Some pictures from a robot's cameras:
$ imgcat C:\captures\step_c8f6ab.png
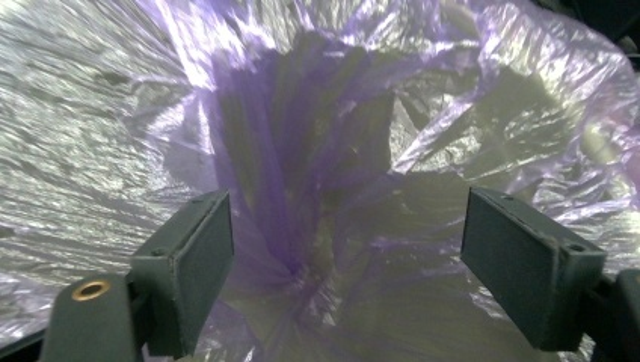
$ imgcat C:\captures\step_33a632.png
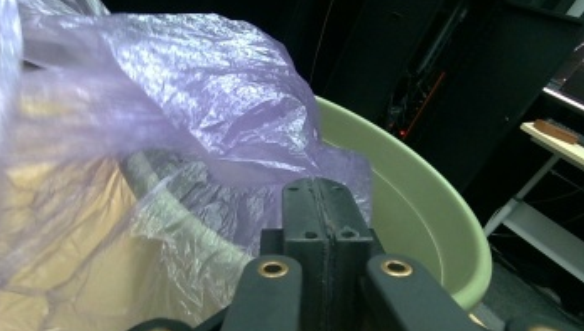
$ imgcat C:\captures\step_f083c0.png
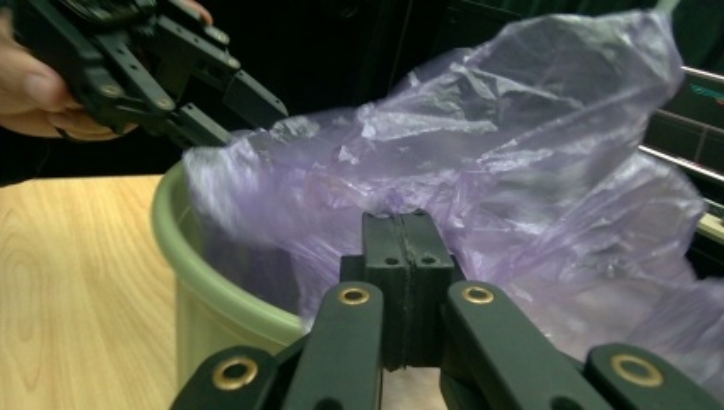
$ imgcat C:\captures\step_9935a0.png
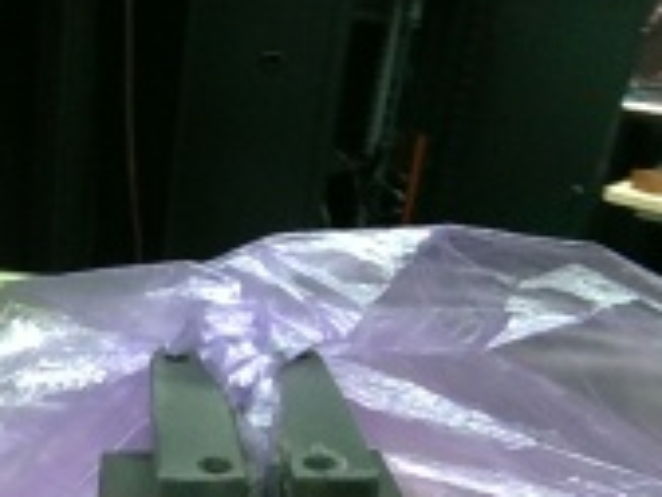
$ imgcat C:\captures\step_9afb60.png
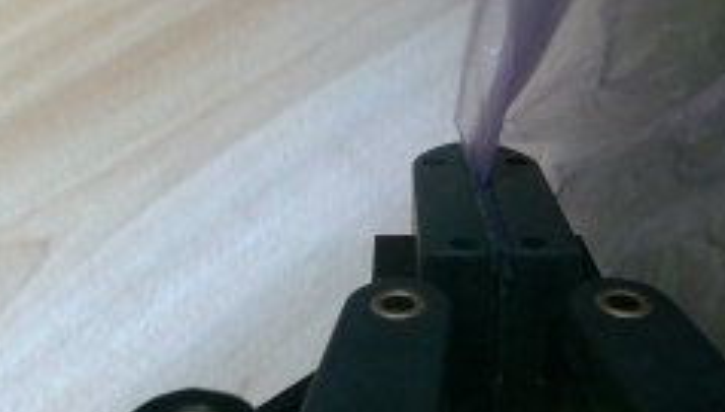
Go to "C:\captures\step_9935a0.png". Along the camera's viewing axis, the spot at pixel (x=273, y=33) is 167.7 cm out.
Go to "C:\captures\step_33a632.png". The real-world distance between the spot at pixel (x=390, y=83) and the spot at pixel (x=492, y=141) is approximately 50.8 cm.
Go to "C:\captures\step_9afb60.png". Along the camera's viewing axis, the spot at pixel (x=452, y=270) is 8.6 cm out.
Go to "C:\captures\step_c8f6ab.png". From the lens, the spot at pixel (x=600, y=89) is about 8.9 cm away.
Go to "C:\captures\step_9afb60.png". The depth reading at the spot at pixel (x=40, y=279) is 17.3 cm.
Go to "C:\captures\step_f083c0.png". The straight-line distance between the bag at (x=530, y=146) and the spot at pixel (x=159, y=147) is 152.3 cm.
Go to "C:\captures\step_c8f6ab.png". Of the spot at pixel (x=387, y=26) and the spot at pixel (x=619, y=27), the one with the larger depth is the spot at pixel (x=619, y=27).
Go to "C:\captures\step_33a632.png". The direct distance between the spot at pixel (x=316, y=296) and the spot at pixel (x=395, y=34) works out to 161.1 cm.
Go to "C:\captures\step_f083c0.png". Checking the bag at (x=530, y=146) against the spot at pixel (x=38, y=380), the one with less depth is the bag at (x=530, y=146).
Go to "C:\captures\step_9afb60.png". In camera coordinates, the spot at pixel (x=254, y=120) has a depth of 19.3 cm.
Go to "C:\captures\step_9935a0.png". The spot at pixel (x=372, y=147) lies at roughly 221.9 cm from the camera.
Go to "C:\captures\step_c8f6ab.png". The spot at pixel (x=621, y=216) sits 9.4 cm from the camera.
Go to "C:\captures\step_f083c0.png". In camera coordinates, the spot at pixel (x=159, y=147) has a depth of 140.8 cm.
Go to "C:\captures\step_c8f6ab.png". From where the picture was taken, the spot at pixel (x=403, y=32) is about 10.0 cm away.
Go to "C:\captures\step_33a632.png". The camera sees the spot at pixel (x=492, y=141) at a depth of 158.9 cm.
